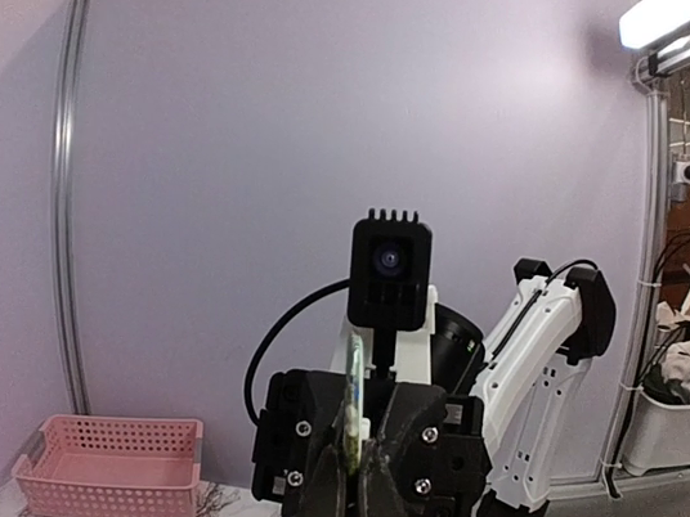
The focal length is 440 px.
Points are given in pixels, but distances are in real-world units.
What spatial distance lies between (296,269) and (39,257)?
0.48 meters

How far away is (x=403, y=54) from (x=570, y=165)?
0.31 metres

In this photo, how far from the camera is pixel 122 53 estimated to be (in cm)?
66.9

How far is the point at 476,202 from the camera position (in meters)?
0.64

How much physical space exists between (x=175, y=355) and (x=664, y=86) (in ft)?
3.11

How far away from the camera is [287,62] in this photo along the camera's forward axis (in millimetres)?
642

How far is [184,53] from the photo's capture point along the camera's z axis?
0.66 metres

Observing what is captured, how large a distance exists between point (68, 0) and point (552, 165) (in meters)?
0.93

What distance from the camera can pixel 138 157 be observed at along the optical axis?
2.264ft

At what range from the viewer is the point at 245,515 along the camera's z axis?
1.931 ft

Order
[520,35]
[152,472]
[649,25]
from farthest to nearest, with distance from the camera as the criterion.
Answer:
1. [152,472]
2. [520,35]
3. [649,25]

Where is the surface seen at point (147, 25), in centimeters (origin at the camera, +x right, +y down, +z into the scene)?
(-35.8, -41.6, 65.6)

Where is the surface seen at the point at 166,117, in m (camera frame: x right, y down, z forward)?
(-0.303, -0.236, 0.675)

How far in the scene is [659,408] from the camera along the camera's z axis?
2.014 feet

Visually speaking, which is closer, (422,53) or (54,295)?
(422,53)

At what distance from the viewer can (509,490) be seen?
0.45 m

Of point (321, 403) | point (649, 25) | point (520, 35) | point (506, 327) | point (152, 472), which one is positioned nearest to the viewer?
point (321, 403)

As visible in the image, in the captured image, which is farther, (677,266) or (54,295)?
(54,295)

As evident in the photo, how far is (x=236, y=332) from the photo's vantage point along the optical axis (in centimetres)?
71.1

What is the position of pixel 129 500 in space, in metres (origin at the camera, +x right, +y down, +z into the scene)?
(-0.306, 0.348, 0.510)

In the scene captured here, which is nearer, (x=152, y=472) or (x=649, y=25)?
(x=649, y=25)

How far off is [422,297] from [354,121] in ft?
1.65

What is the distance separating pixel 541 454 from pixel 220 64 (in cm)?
72.5
